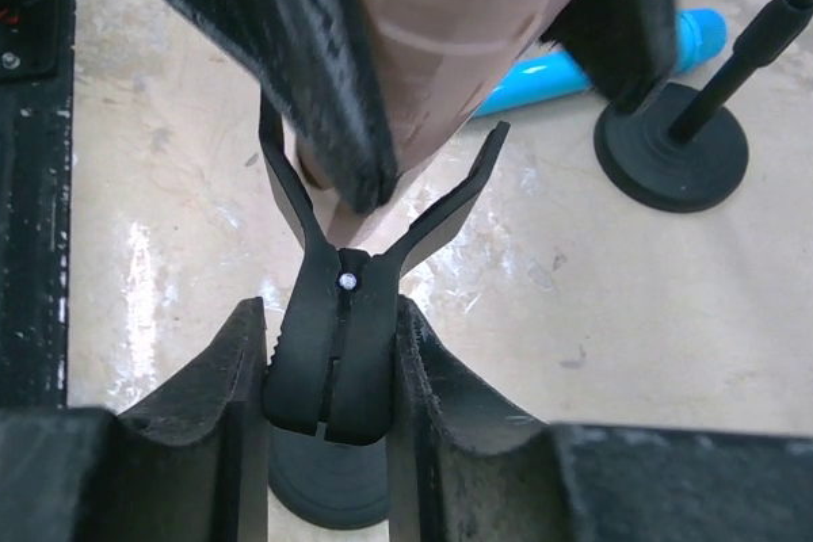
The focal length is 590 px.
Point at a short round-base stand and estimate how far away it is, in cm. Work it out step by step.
Position in the image: (676, 175)
Edge pixels: (608, 175), (740, 127)
Size in pixels = √((740 − 608)² + (175 − 127)²) = 140 px
True size ≈ 10.7 cm
Depth = focal length × true size ÷ size in pixels = 590 × 10.7 ÷ 140 = 45.1 cm
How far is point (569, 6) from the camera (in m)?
0.083
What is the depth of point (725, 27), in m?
0.447
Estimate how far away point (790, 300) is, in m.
0.399
